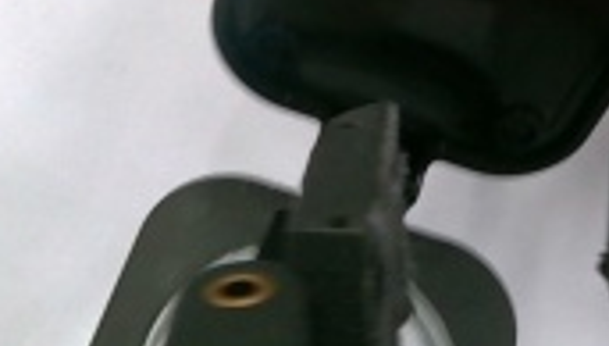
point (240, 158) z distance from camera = 25.1 centimetres
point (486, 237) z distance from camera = 25.2 centimetres
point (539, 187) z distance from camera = 26.7 centimetres
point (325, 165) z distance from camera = 9.2 centimetres
